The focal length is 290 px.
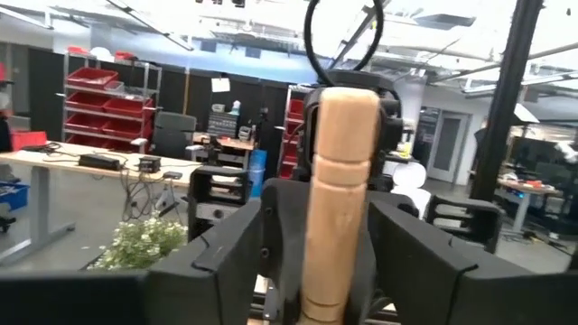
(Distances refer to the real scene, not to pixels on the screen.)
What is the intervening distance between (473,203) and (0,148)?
269.0 cm

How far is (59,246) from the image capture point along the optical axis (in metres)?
2.371

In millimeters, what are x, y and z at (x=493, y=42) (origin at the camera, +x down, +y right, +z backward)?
(-1763, 2915, -4169)

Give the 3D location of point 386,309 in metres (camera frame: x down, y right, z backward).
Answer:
(0.358, 0.235, -0.721)

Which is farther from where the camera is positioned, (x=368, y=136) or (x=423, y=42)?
(x=423, y=42)

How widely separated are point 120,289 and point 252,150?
4305mm

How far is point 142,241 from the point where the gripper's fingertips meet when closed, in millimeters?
521

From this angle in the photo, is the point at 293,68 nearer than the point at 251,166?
No

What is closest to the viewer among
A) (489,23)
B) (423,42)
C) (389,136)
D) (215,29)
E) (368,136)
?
(368,136)

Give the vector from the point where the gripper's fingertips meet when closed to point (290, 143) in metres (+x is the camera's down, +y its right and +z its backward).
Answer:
(-0.361, -0.026, -4.450)

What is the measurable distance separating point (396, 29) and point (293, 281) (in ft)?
16.208

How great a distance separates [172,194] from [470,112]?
5.144 m

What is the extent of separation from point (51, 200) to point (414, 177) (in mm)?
4358

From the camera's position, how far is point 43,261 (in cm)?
215.6

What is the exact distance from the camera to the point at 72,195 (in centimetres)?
339.7

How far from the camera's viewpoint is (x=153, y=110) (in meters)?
4.653

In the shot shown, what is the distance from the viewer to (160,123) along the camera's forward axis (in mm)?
3484

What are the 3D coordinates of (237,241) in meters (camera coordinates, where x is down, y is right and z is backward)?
(0.020, -0.014, -0.075)

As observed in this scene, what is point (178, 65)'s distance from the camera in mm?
5030

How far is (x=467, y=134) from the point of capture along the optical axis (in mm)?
5219

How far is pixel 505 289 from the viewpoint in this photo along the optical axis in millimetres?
46

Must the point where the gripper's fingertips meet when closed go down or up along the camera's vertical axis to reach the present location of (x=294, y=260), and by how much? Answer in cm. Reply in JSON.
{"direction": "down", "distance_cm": 1.9}

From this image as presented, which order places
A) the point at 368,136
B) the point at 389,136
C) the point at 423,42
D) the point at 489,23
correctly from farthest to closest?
1. the point at 423,42
2. the point at 489,23
3. the point at 389,136
4. the point at 368,136

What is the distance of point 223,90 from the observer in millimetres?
4887

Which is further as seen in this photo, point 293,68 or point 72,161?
point 293,68

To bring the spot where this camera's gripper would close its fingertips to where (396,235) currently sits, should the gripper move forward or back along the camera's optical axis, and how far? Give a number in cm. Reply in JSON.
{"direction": "back", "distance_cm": 2.7}

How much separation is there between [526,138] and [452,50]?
6.588 ft
